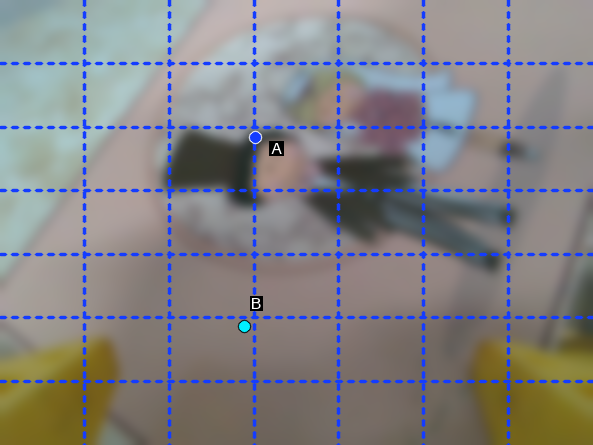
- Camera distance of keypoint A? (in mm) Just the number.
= 255
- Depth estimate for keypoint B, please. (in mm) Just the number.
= 206
